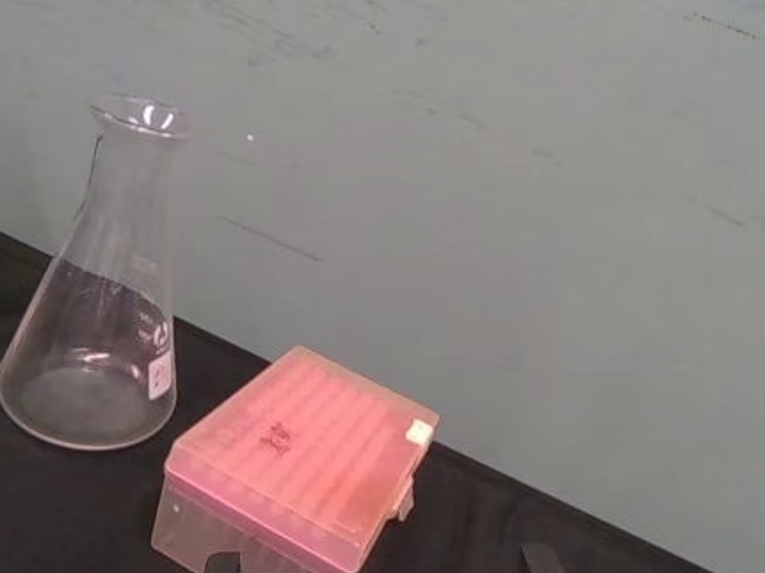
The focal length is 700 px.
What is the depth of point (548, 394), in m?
0.649
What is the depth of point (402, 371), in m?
0.694
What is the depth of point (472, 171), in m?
0.608
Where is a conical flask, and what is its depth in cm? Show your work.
Location: (86, 376)
Edge pixels: (66, 445), (183, 114)
Span in the image = √((183 - 66)² + (445 - 114)²) = 351 px
Physical span ≈ 15.5 cm
Depth = focal length · physical span / span in the image = 700 · 15.5 / 351 = 30.9 cm
